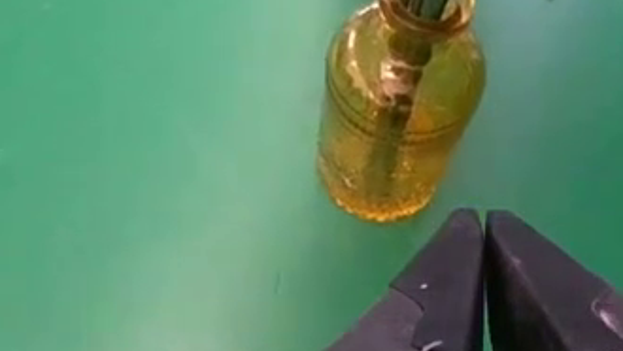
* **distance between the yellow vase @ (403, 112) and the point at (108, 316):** 15.3 cm
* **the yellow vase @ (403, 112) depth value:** 23.1 cm
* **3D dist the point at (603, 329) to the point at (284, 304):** 23.2 cm
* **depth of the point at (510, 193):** 31.3 cm
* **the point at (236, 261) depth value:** 29.4 cm
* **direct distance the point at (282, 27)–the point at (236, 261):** 14.0 cm
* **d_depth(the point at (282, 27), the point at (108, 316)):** 7.5 cm
